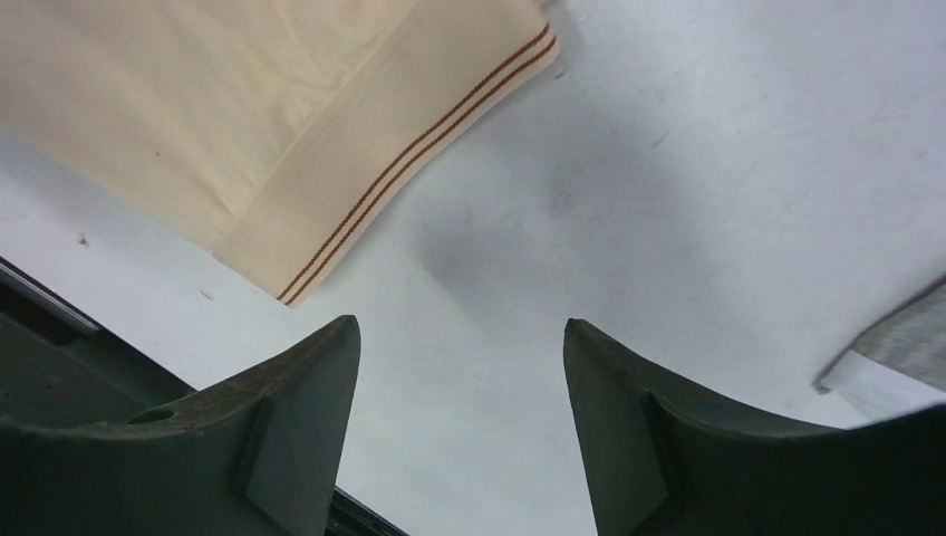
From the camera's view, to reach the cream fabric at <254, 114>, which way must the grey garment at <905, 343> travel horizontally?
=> left
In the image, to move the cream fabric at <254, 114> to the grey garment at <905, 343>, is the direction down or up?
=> down
